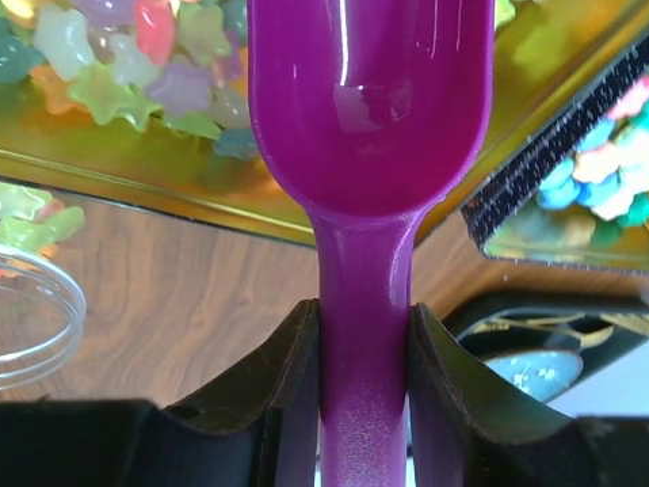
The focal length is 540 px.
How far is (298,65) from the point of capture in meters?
0.113

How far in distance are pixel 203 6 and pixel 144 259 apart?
0.477 ft

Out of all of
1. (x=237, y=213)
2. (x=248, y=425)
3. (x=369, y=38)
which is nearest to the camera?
(x=248, y=425)

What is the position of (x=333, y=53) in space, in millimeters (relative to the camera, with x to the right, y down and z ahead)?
(2, -40, 113)

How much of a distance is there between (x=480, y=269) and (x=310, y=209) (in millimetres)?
265

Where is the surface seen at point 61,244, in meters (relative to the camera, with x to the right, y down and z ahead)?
(-0.121, 0.001, 0.256)

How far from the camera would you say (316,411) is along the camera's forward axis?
11.3cm

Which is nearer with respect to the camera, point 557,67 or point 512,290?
point 557,67

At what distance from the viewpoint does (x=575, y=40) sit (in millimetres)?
174

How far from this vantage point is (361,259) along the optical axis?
117mm

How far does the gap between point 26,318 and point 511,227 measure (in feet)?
0.852

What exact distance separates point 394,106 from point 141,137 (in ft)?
0.353

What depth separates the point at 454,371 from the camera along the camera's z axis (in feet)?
0.299

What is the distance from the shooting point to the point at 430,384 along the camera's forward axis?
87 millimetres

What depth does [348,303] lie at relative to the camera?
0.119m

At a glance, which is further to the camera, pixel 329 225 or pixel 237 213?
pixel 237 213

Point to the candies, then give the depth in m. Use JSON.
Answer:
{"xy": [102, 33], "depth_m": 0.166}

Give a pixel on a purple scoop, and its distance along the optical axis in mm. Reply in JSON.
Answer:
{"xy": [366, 60], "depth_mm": 113}

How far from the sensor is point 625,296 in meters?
0.448
